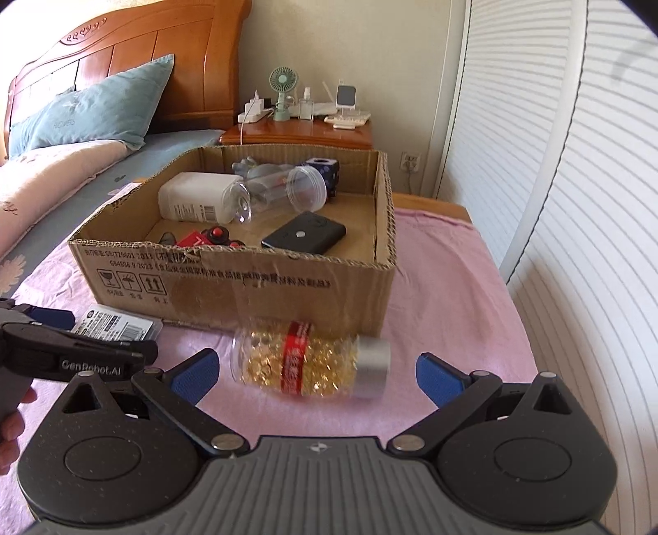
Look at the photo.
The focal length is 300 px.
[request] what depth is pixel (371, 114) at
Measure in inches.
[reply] 44.1 in
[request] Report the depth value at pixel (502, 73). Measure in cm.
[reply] 57.9 cm
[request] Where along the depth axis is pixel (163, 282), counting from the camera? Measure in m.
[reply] 0.198 m
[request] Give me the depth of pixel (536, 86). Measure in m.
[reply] 0.436 m
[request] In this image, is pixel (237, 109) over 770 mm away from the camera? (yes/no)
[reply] yes
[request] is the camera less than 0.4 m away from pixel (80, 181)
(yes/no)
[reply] no
